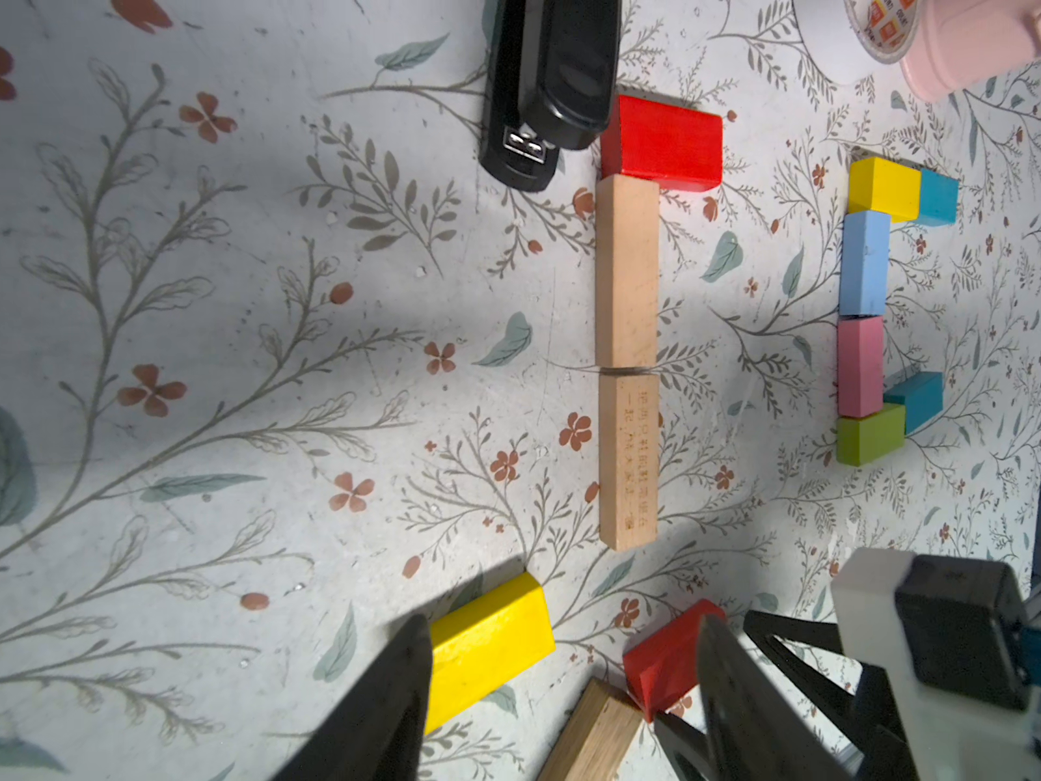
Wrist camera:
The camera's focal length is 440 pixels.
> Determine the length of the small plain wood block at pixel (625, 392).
Approximately 7.5cm.
